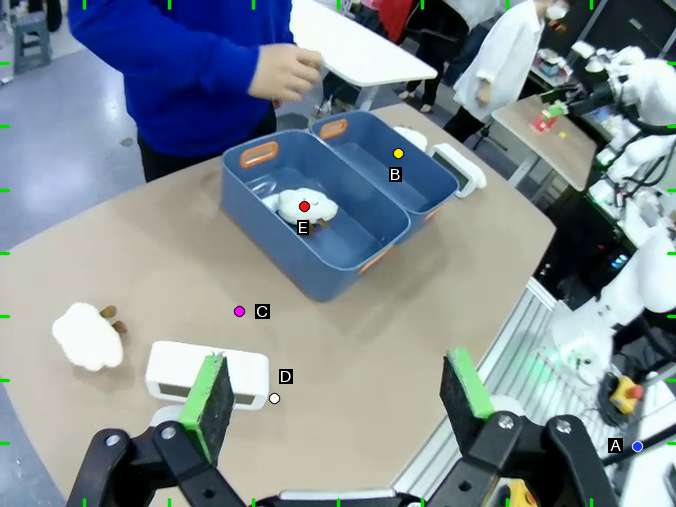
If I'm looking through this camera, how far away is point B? 31.4 in.
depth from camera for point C 20.2 in.
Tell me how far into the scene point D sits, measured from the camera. 17.9 in.
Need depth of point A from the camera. 24.2 in.
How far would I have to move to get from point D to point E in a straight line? 11.8 in.
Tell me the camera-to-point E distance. 23.8 in.
